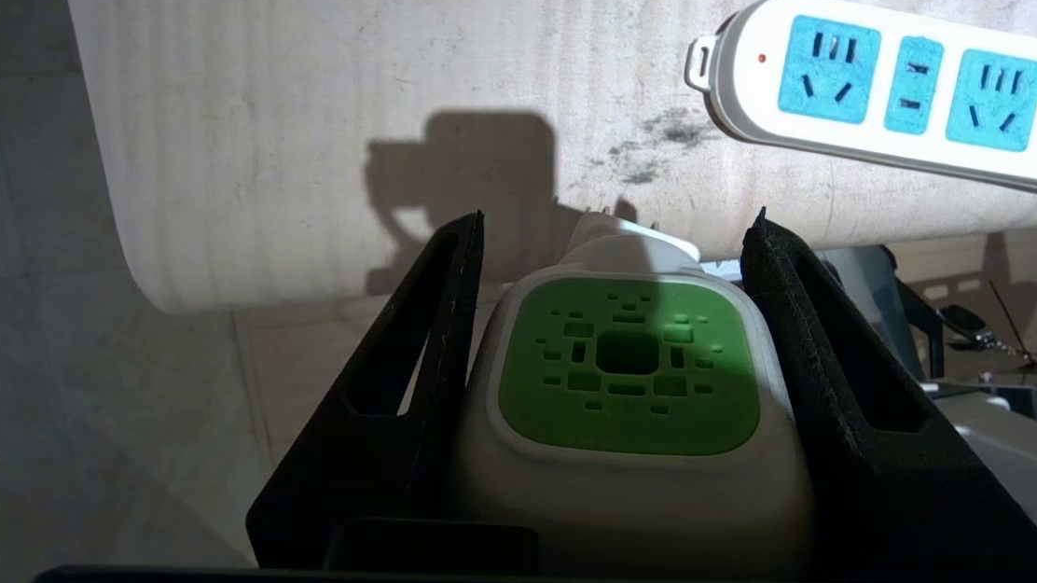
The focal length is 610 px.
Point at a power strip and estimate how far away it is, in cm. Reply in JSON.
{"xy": [840, 77], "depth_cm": 21.6}
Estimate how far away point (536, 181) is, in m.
0.24
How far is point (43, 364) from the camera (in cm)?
100.1
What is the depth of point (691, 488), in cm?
7.3
